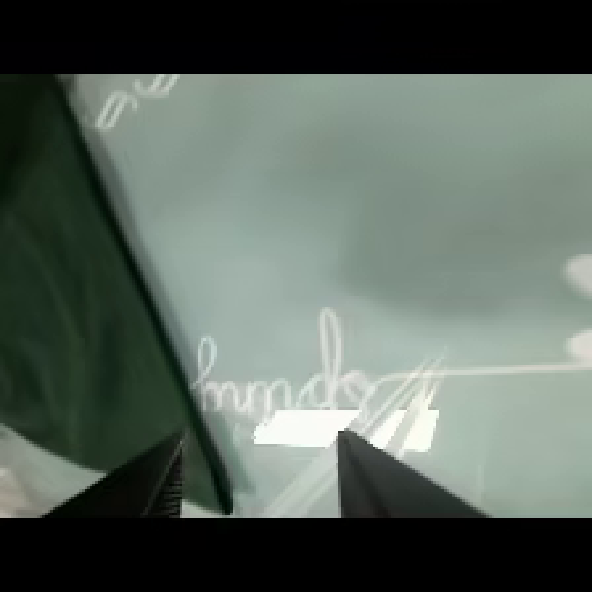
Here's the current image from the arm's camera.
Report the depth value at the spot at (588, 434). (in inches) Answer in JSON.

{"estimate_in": 6.9}

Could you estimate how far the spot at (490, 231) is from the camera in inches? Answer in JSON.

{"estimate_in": 6.4}

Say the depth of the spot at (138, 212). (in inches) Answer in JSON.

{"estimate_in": 9.8}

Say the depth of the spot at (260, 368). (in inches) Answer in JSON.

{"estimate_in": 9.8}

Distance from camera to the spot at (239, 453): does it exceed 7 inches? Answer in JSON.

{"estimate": true}

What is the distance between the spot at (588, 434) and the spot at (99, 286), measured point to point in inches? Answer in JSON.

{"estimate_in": 8.5}

